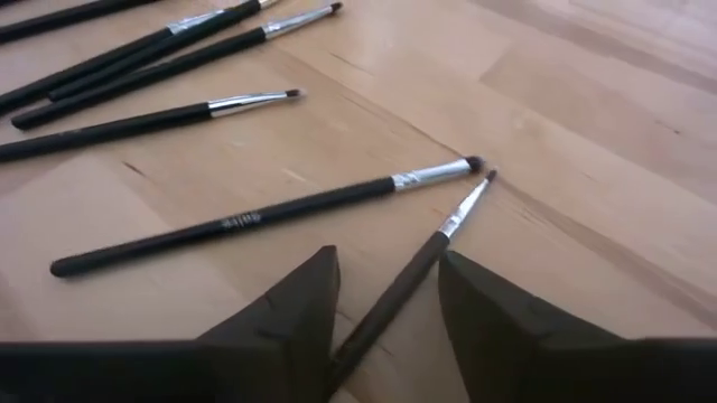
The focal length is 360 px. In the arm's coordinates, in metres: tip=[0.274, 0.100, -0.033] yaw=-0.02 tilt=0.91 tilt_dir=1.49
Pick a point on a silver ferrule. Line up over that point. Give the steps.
Silver ferrule: pixel (417, 178)
Spot straight below the gripper: (390, 265)
Error right in the image ≈ 0.009 m
Error up in the image ≈ 0.029 m
Image right, in the arm's axes = (cos(yaw), sin(yaw)) = (cos(-0.02), sin(-0.02)) = (1.000, -0.020)
Image up, in the arm's axes = (-sin(yaw), cos(yaw)) = (0.020, 1.000)
Move = error right * image right + error up * image up = 0.009 * (1.000, -0.020) + 0.029 * (0.020, 1.000) = (0.010, 0.029) m
New position = tip + move = (0.274, 0.100) + (0.010, 0.029) = (0.284, 0.129) m
Length of the move = sqrt(0.010^2 + 0.029^2) = 0.031 m
Lined up before moving (within 0.02 m)? 0.031 >= 0.02, so no
